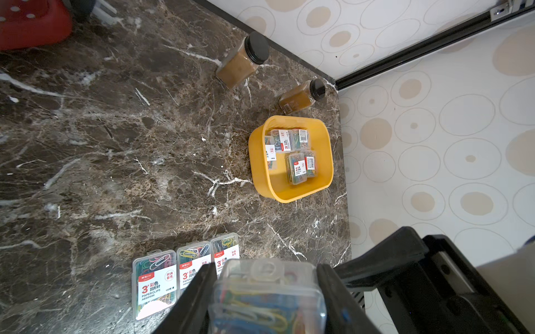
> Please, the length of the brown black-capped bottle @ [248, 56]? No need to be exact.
11 cm.
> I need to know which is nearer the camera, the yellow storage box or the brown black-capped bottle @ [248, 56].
The brown black-capped bottle.
